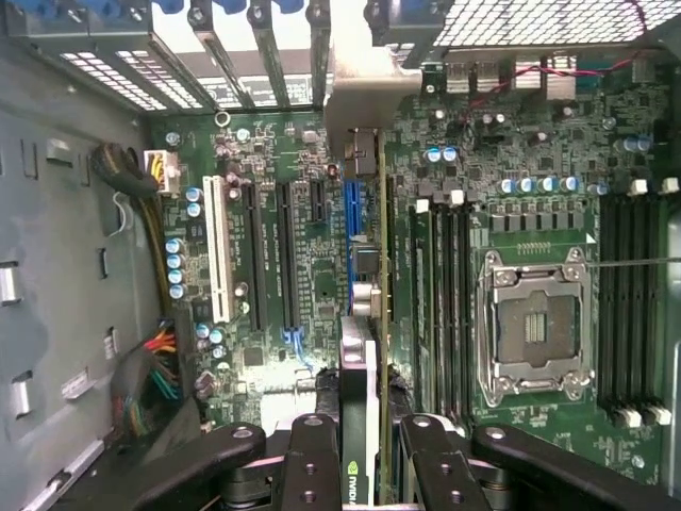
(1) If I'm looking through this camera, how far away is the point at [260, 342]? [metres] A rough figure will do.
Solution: 0.26 metres
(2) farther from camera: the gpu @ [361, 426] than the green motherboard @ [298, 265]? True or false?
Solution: false
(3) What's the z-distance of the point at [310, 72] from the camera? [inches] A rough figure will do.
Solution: 8 inches
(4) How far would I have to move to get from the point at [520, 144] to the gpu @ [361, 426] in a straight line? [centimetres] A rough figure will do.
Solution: 21 centimetres
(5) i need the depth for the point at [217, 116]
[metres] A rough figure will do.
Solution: 0.25 metres
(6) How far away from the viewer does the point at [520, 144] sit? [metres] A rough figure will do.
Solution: 0.26 metres
